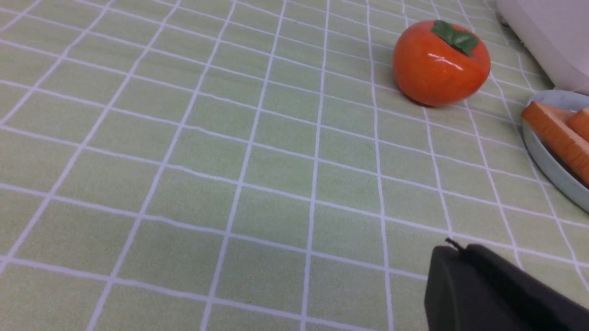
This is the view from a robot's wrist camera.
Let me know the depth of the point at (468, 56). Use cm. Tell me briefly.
Around 33.6 centimetres.
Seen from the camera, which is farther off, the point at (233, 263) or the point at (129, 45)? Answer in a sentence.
The point at (129, 45) is farther.
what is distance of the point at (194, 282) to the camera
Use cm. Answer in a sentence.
The point at (194, 282) sits about 19.7 centimetres away.
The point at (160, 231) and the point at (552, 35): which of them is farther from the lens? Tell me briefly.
Farther: the point at (552, 35)
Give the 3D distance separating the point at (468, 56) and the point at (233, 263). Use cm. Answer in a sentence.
The distance is about 25.3 centimetres.
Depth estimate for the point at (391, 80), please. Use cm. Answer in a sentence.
It's 38.3 centimetres away.
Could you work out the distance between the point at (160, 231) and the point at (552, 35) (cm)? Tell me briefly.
Just about 45.3 centimetres.
